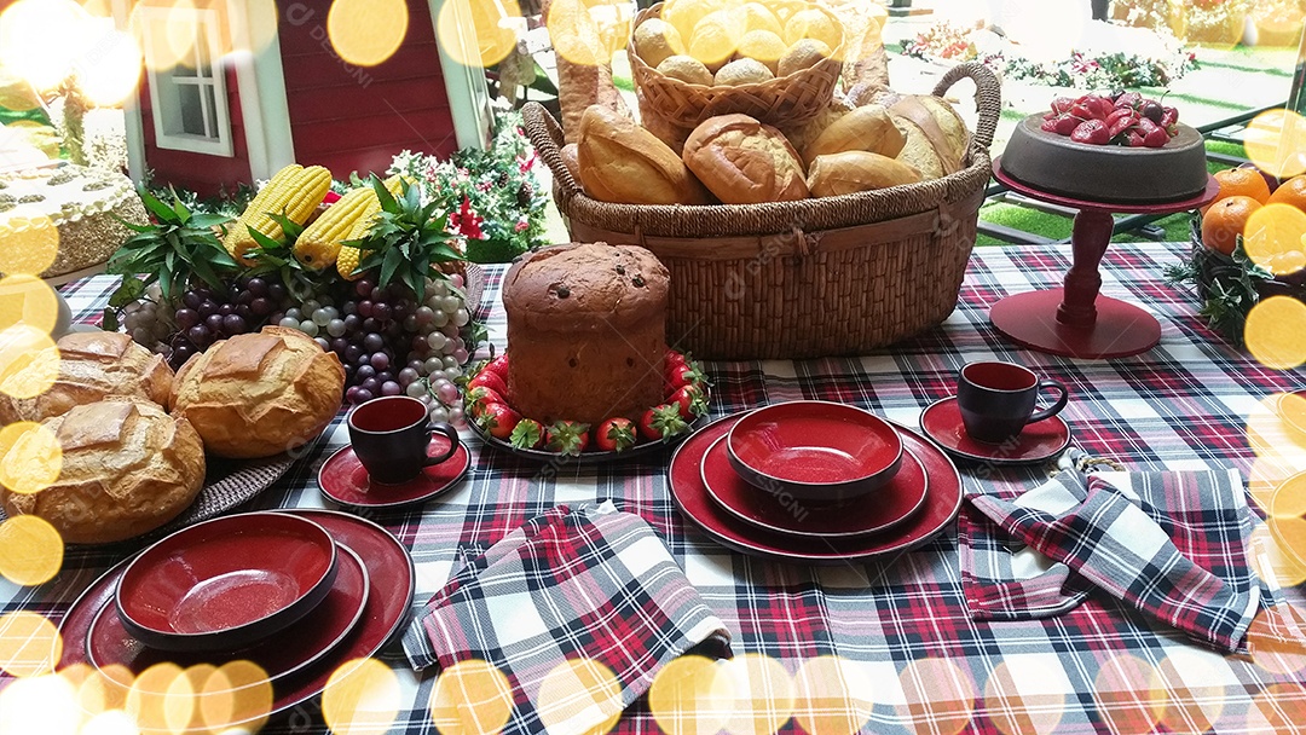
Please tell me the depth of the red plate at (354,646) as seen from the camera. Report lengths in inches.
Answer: 32.4
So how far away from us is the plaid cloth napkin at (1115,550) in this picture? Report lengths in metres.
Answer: 0.892
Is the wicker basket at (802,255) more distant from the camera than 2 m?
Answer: no
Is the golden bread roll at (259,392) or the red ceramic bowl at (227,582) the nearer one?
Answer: red ceramic bowl
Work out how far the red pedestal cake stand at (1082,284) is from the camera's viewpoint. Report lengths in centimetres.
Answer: 137.2
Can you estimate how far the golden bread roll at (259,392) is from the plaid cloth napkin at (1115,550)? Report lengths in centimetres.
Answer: 75.0
